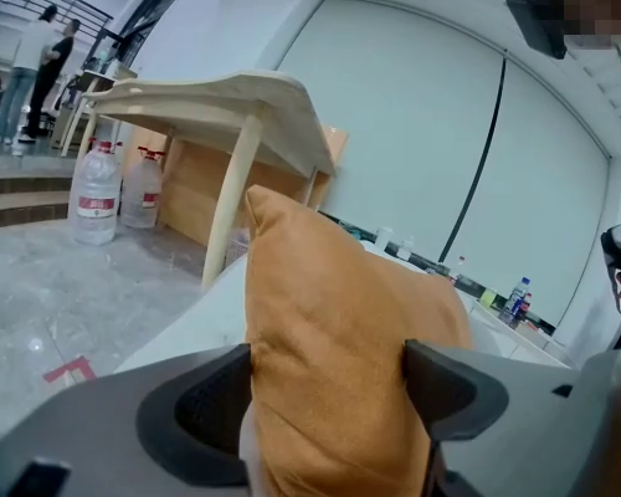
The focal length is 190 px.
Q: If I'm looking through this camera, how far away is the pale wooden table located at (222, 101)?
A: 14.8 inches
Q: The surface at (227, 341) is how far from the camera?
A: 6.5 inches
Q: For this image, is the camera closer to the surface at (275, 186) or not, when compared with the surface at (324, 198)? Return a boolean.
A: true
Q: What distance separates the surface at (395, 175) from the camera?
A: 44.3 inches
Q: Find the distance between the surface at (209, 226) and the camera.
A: 48.0 inches
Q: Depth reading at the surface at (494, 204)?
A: 37.5 inches
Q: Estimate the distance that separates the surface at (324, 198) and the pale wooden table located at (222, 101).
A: 37.2 inches
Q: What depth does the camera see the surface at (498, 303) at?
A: 40.2 inches
